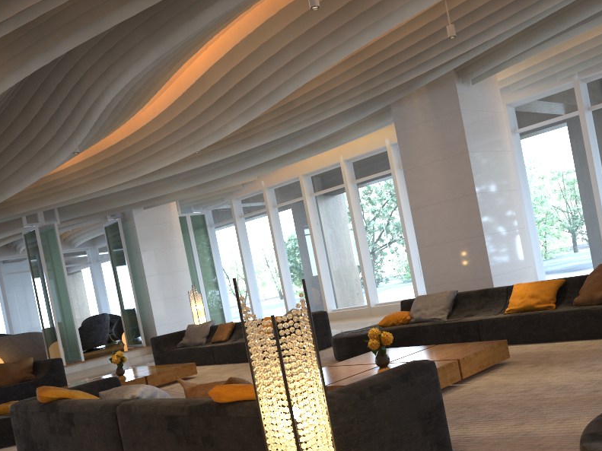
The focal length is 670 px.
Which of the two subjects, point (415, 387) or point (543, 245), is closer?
point (415, 387)

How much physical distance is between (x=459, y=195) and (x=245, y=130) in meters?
3.84

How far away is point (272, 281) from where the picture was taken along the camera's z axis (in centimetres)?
1746

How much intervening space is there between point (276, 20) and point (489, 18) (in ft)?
8.03

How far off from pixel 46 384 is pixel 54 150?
3902mm

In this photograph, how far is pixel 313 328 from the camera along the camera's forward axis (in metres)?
2.40

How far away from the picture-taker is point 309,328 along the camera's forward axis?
7.81 feet

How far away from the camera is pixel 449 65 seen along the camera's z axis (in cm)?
912

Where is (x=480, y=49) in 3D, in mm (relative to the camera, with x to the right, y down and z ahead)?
(2266, -2212, 8549)

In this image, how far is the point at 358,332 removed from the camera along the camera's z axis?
8316 mm

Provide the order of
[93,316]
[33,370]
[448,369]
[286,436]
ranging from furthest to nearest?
[93,316] > [33,370] > [448,369] > [286,436]

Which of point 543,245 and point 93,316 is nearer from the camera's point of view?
point 543,245

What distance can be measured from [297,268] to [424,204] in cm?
672

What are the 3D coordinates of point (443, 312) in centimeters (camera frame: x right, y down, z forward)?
(173, 105, 804)

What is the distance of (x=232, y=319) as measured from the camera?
18867 mm

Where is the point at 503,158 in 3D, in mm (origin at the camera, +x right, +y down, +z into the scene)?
(3177, -1055, 10487)

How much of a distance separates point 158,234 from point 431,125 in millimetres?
9056

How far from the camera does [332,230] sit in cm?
1575

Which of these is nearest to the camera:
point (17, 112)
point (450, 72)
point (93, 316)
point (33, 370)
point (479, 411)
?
point (479, 411)

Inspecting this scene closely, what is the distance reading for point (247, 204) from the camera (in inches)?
705

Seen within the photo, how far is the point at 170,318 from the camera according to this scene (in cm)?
1699

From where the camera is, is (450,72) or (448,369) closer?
(448,369)

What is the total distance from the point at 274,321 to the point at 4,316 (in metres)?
21.8
